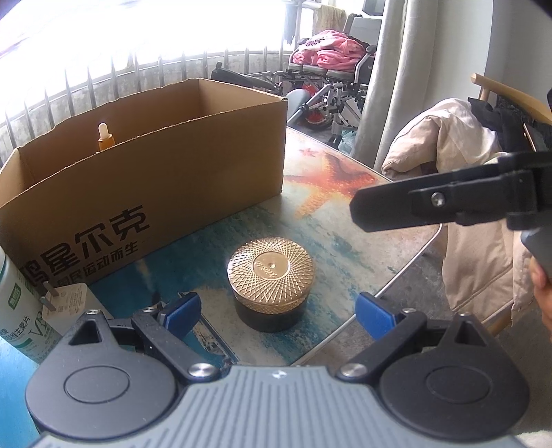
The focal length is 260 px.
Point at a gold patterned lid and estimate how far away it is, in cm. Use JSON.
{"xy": [271, 273], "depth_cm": 16.7}
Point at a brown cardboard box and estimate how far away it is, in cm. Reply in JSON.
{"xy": [81, 212], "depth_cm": 15.2}
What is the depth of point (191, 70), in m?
1.369
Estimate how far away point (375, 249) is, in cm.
25.2
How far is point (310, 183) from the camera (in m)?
0.338
